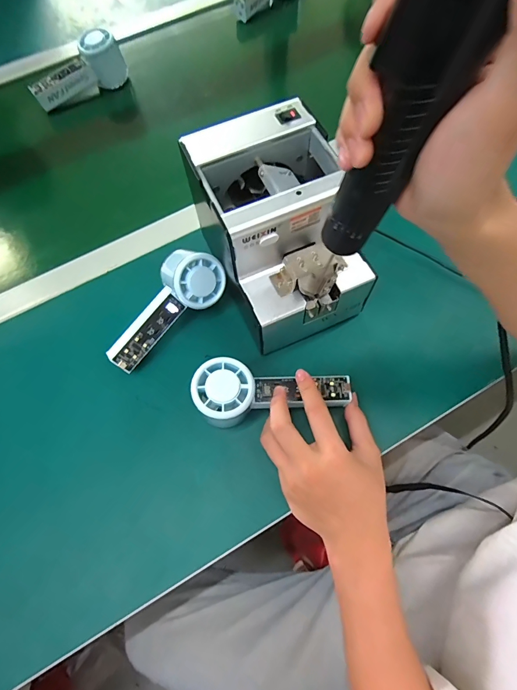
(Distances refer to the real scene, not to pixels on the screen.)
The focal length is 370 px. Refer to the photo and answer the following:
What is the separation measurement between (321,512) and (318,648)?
0.862 ft

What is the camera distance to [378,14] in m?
0.154

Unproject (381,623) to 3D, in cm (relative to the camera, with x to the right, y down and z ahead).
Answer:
(10.1, 22.8, 30.3)

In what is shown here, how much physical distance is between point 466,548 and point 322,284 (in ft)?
1.146

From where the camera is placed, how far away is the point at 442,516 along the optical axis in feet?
1.505

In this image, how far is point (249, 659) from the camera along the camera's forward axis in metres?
0.451

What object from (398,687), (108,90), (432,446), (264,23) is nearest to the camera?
(398,687)

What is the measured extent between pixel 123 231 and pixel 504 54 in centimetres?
96.1

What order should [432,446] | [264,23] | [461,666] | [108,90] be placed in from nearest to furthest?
1. [461,666]
2. [432,446]
3. [108,90]
4. [264,23]

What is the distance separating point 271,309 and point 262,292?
18 millimetres

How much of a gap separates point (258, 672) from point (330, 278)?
470mm

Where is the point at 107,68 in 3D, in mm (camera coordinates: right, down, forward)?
(-240, -441, 590)

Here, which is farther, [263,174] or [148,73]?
[148,73]

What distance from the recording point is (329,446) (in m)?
0.317

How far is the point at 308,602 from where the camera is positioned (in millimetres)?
482

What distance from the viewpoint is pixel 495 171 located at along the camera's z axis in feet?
0.524

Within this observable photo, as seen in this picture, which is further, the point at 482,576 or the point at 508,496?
the point at 508,496

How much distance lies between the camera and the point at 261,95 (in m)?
0.771

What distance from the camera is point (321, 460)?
1.020 ft

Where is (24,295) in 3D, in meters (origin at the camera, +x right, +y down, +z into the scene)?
(-0.288, -0.061, 0.456)

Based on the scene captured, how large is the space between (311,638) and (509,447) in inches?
33.32

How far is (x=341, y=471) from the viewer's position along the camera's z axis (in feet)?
1.017

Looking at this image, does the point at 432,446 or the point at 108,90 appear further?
the point at 108,90
